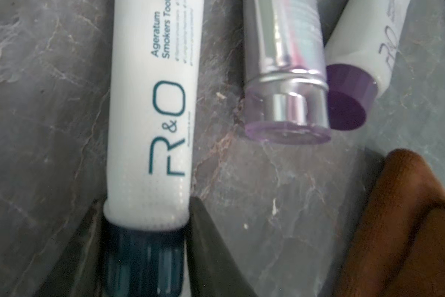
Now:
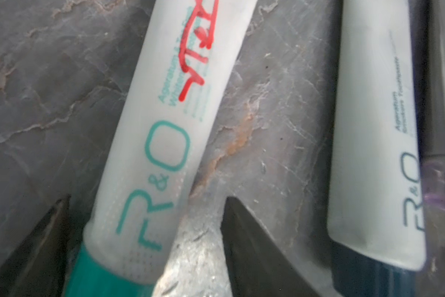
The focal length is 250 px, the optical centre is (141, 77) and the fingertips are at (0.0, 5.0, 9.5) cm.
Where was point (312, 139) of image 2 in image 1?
[92, 86]
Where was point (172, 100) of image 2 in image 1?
out of view
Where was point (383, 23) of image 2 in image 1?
out of view
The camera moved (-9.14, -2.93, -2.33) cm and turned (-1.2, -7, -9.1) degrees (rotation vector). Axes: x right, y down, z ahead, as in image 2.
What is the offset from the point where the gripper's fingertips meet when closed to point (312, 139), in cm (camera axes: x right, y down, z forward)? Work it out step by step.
In image 1: (92, 86)
Lens distortion: small
Without the rotation = (92, 86) rotated by (1.2, 7, 9.1) degrees = (123, 75)
Parallax in x = 123 − 312 = -189 px
Pixels from centre = 123 − 141 = -18 px
Depth = (focal length × move right − pixels from centre × move ahead) ÷ parallax = (250 × (-9.14) − (-18) × (-2.33)) ÷ (-189) = (-2285 − 41.94) ÷ (-189) = -2326.94 ÷ (-189) = 12.3 cm
Right of the camera ≈ 8.4 cm
Down from the camera ≈ 2.8 cm
From the fingertips = (right, down, depth) − fingertips = (8.4, 2.8, 12.3) − (0.0, 5.0, 9.5) = (8.4, -2.2, 2.8) cm
Between the fingers? no
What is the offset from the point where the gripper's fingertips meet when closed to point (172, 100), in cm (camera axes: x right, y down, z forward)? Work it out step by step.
In image 1: out of view, so can't triangulate
Depth by eye ≈ 8.7 cm
Right of the camera = (x − centre x) × depth ÷ focal length = (172 − 141) × 8.7 ÷ 250 = 1.1 cm
Down from the camera = (y − centre y) × depth ÷ focal length = (100 − 77) × 8.7 ÷ 250 = 0.8 cm
From the fingertips = (right, down, depth) − fingertips = (1.1, 0.8, 8.7) − (0.0, 5.0, 9.5) = (1.1, -4.2, -0.8) cm
Between the fingers? no
